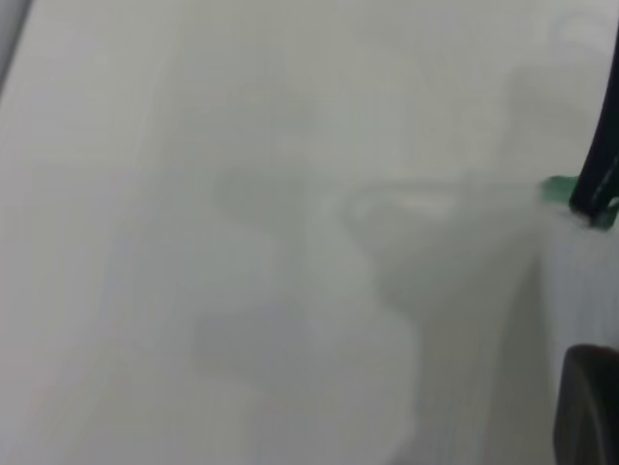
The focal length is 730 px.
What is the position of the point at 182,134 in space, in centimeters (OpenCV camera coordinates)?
(-6.4, -5.0, 37.5)

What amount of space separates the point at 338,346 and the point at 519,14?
0.743ft

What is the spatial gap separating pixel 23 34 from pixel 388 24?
20.2 centimetres

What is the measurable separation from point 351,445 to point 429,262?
0.304 ft

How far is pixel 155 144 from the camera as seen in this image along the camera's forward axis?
1.219 feet

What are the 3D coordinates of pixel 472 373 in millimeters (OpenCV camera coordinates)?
(69, 60, 308)

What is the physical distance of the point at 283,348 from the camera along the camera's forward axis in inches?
12.37

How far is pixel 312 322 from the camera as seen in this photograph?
1.053 ft

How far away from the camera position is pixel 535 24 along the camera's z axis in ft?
1.348

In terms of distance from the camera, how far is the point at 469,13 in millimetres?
415

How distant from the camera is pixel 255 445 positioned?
0.959 feet

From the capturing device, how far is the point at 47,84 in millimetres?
393

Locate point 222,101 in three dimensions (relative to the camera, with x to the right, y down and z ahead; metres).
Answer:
(-0.045, -0.069, 0.387)

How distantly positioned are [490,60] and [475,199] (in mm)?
93

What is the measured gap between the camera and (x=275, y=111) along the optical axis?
1.260ft

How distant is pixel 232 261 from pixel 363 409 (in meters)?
0.090

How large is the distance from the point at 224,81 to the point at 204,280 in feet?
0.391

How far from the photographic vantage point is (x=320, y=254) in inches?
13.38
